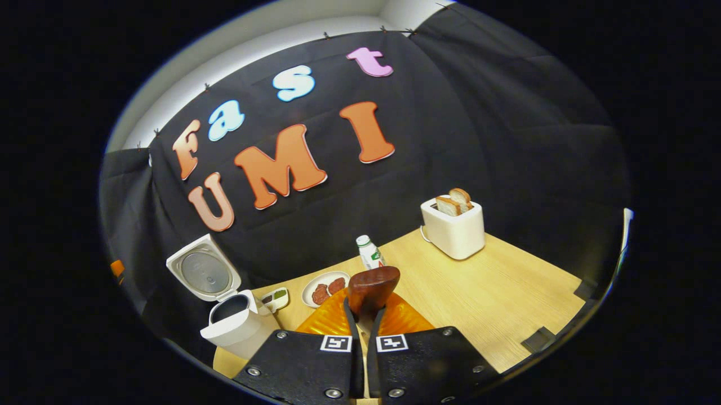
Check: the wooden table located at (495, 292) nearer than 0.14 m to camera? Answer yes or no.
no

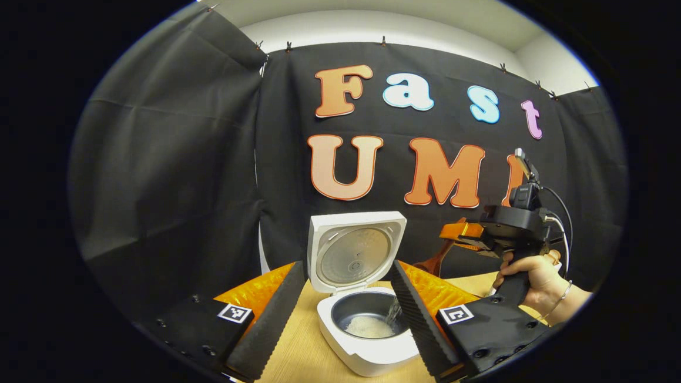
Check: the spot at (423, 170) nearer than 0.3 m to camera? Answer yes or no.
no

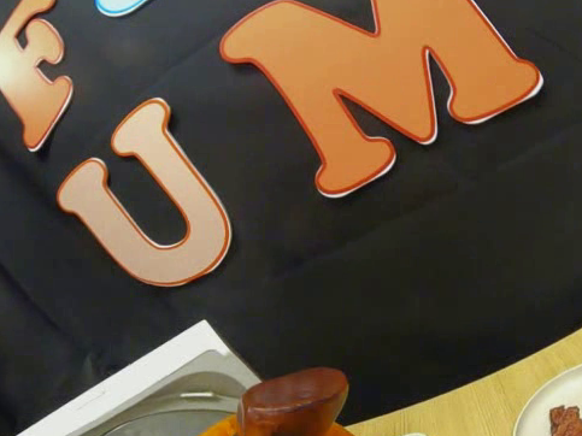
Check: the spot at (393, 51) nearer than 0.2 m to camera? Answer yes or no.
no

